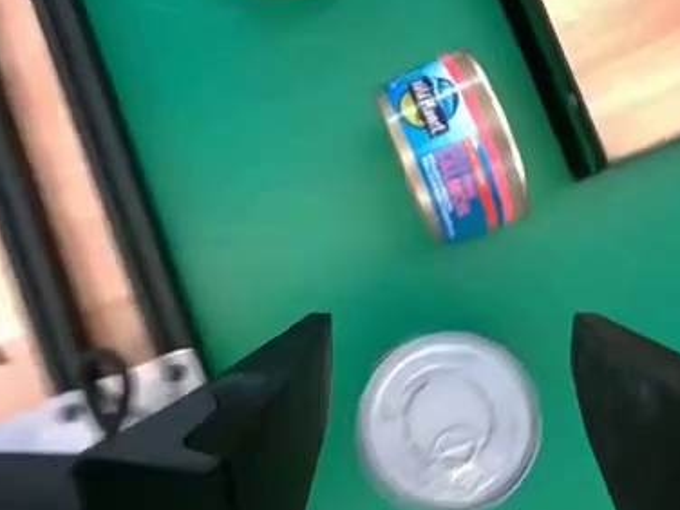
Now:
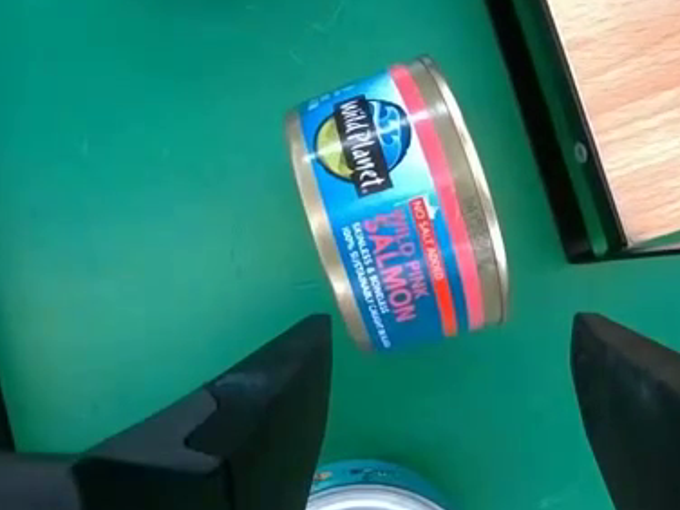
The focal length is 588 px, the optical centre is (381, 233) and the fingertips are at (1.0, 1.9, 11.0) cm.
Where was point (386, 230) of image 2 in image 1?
[449, 158]
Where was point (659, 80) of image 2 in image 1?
[626, 45]
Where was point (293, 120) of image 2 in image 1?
[381, 94]
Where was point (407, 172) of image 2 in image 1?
[459, 121]
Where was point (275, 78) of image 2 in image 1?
[356, 67]
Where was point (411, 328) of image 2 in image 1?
[468, 221]
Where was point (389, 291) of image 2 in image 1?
[453, 196]
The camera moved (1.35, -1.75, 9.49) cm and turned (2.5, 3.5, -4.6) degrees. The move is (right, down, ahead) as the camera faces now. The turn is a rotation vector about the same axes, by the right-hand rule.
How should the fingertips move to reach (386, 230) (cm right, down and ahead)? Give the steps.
Match in image 1: (449, 158)
Lens distortion: small
With the camera's turn undone = (449, 158) rotated by (-2.5, -3.5, 4.6) degrees = (417, 188)
Parallax in y = 188 - 230 = -42 px
Pixels from centre = 188 - 233 = -45 px
Depth = (focal length * move down - pixels from centre * move ahead) / parallax = (588 * (-1.75) - (-45) * 9.49) / (-42) = (-1029 - (-427.05)) / (-42) = -601.95 / (-42) = 14.3 cm
Right of the camera = (x - centre x) * depth / focal length = (386 - 381) * 14.3 / 588 = 0.1 cm
Down from the camera = (y - centre y) * depth / focal length = (230 - 233) * 14.3 / 588 = -0.1 cm
Offset = (right, down, depth) - fingertips = (0.1, -0.1, 14.3) - (1.0, 1.9, 11.0) = (-0.9, -2.0, 3.3) cm
Between the fingers? no
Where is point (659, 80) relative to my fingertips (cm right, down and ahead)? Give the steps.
Match in image 1: (626, 45)
Lens distortion: small
With the camera's turn undone = (626, 45) rotated by (-2.5, -3.5, 4.6) degrees = (595, 95)
Parallax in x = 595 - 659 = -64 px
Pixels from centre = 595 - 381 = 214 px
Depth = (focal length * move right - pixels from centre * move ahead) / parallax = (588 * 1.35 - 214 * 9.49) / (-64) = (793.8 - 2030.86) / (-64) = -1237.06 / (-64) = 19.3 cm
Right of the camera = (x - centre x) * depth / focal length = (659 - 381) * 19.3 / 588 = 9.1 cm
Down from the camera = (y - centre y) * depth / focal length = (80 - 233) * 19.3 / 588 = -5.0 cm
Offset = (right, down, depth) - fingertips = (9.1, -5.0, 19.3) - (1.0, 1.9, 11.0) = (8.1, -6.9, 8.3) cm
Between the fingers? no
